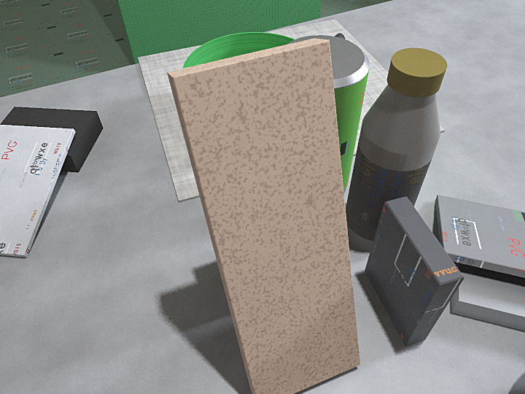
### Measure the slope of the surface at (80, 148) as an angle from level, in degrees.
90

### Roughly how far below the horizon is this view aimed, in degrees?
49

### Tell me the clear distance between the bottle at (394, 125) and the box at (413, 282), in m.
0.012

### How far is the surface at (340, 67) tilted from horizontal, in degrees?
0

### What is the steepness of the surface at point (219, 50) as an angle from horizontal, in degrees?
84

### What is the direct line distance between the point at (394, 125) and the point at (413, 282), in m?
0.093

